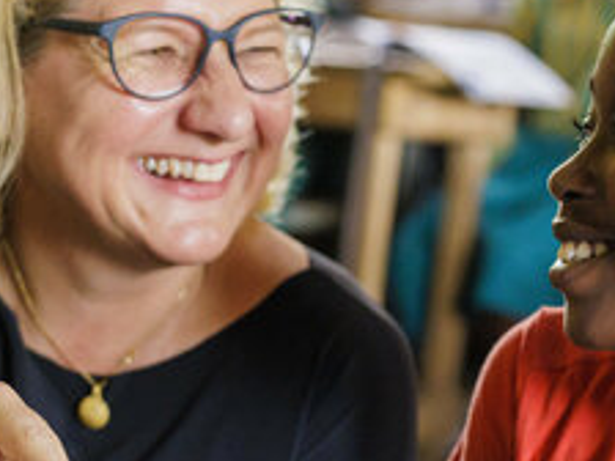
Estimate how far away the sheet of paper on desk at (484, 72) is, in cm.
378.3
